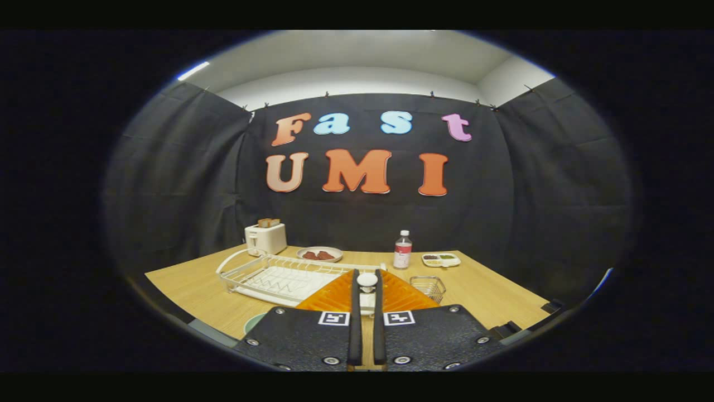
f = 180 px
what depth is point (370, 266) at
approximately 0.542 m
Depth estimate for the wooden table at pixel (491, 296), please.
approximately 0.351 m
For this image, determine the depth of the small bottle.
approximately 0.618 m
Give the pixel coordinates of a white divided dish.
(440, 259)
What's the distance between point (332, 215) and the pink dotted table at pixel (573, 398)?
no pink dotted table in this image
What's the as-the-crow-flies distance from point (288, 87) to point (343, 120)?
approximately 0.768 m
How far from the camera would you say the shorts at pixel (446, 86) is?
not in frame
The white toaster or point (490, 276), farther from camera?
the white toaster
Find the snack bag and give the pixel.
no snack bag visible
